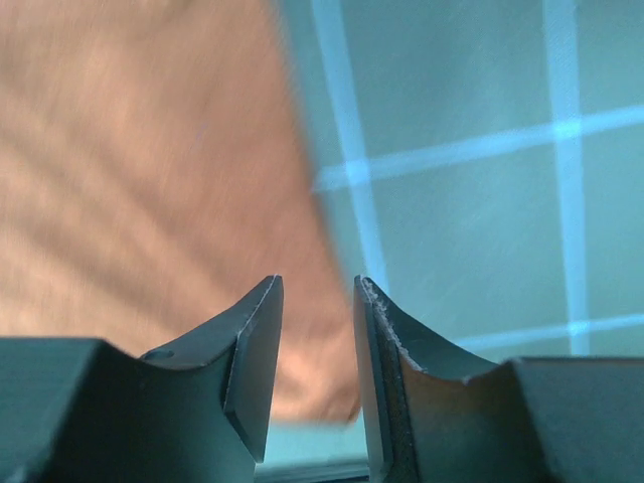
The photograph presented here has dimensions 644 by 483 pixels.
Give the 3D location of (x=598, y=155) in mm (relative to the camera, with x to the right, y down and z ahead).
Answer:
(135, -42, 192)

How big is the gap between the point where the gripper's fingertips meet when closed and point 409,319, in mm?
53

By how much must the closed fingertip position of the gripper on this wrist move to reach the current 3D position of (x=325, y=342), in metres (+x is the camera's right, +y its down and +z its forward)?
(0.004, 0.042, 0.082)

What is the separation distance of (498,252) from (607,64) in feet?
0.329

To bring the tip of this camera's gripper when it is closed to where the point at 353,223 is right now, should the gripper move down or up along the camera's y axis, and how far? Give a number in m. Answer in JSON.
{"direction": "up", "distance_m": 0.027}

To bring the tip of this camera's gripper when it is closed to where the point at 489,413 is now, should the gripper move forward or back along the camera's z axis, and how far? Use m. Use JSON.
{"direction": "back", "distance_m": 0.109}

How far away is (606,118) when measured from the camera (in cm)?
18.8

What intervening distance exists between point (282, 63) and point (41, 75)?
0.128 meters

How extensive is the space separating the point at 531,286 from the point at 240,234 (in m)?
0.161

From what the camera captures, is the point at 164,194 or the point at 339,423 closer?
the point at 164,194

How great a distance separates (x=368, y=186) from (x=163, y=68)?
12.0cm

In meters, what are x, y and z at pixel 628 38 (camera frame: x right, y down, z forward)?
(0.139, -0.093, 0.179)

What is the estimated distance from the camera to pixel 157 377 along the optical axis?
44mm

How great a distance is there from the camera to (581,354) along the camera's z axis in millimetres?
219

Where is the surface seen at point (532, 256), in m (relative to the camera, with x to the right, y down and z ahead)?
(0.111, 0.008, 0.207)

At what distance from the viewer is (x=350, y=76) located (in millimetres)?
194

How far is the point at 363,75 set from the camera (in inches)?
7.61

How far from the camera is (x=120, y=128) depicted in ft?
0.676

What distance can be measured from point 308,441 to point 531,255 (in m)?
0.175

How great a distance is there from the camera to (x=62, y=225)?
227 millimetres

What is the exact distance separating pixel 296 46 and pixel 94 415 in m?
0.192

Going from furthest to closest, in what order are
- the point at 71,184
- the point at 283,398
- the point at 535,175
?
the point at 283,398 → the point at 71,184 → the point at 535,175

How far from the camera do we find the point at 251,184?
0.688 feet

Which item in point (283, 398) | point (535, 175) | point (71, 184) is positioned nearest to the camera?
point (535, 175)

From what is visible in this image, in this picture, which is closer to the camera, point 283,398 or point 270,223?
point 270,223

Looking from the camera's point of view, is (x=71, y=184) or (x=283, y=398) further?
(x=283, y=398)

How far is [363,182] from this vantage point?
20.6cm
